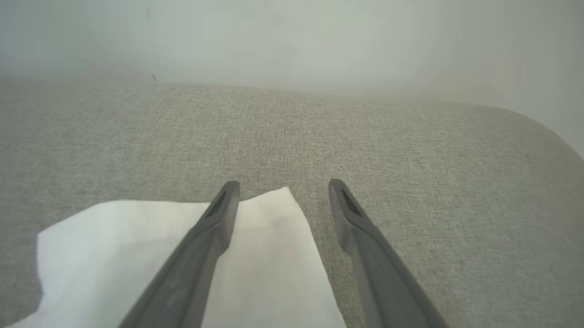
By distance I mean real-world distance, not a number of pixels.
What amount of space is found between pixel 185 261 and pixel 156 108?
11.3cm

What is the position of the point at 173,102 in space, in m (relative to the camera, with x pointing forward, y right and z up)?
(0.143, -0.077, 0.050)

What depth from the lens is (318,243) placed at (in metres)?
0.10

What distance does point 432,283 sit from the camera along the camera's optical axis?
9.6cm

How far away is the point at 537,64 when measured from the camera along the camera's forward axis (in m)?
0.29

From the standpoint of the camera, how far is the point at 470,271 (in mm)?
101

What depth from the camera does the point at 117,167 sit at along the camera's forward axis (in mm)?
111

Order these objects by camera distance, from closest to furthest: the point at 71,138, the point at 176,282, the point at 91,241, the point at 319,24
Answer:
1. the point at 176,282
2. the point at 91,241
3. the point at 71,138
4. the point at 319,24

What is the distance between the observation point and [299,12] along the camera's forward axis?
0.25 metres

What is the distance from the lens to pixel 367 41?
0.914ft

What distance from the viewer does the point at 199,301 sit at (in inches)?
2.51

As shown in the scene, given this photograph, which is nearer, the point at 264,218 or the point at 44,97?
the point at 264,218

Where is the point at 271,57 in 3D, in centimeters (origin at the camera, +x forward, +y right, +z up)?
(29.6, -2.8, 16.4)

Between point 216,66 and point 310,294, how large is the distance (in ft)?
1.04

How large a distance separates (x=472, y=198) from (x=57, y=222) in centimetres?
20.8

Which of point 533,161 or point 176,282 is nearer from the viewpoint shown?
point 176,282

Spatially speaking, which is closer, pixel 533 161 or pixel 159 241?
pixel 159 241

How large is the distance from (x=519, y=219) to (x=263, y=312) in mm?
147

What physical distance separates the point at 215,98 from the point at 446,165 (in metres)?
0.15

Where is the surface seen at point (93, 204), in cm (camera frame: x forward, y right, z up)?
(9.9, -9.1, -1.1)

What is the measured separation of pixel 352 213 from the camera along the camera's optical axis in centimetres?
8.7

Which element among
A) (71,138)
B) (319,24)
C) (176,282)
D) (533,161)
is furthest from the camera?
(319,24)

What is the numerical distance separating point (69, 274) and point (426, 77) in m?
0.41
